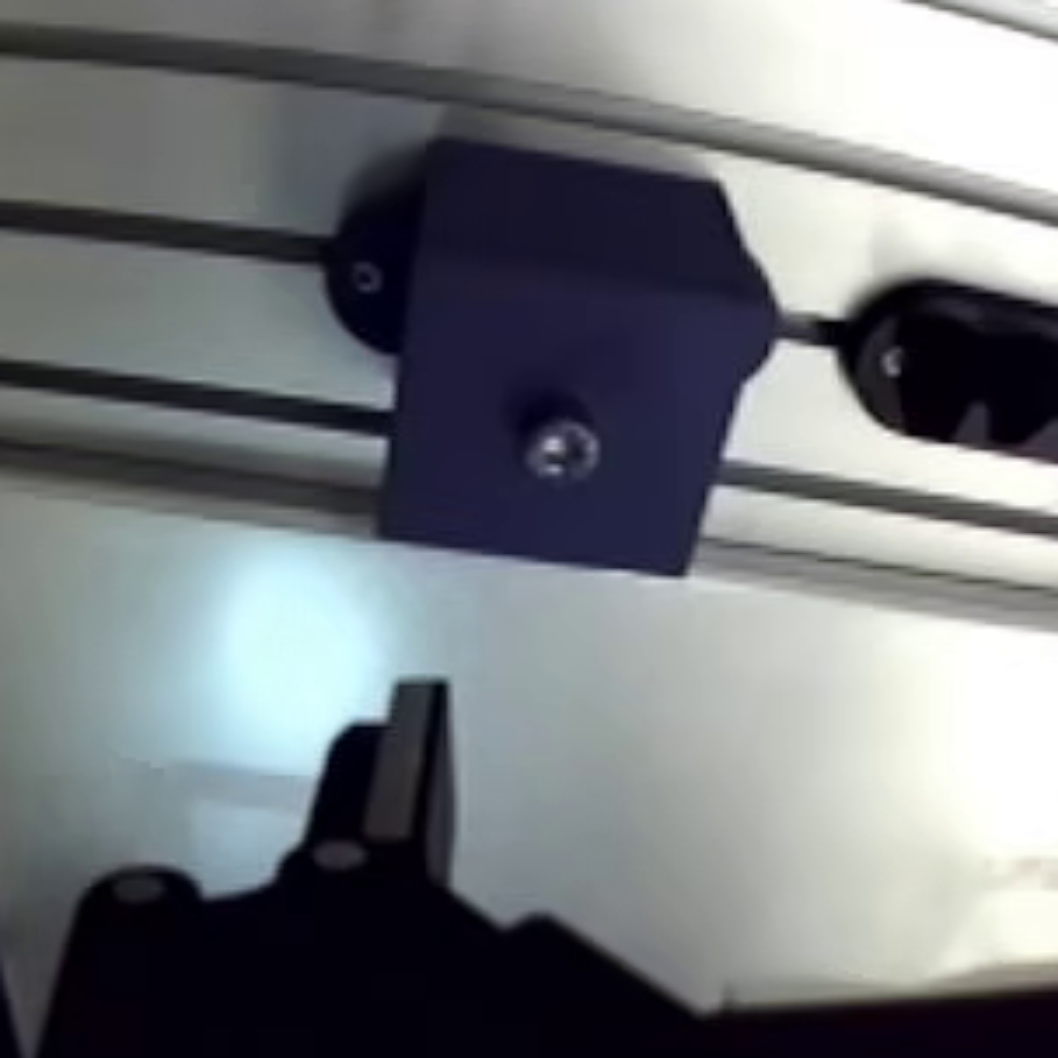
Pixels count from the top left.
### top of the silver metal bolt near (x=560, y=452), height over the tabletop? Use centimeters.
Its top is 7.3 cm up.

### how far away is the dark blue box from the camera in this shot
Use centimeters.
28.2 cm or so.

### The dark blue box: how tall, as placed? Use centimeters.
Its top is 7.2 cm up.

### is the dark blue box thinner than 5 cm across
no

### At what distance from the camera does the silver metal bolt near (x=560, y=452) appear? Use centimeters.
Estimated at 29.5 cm.

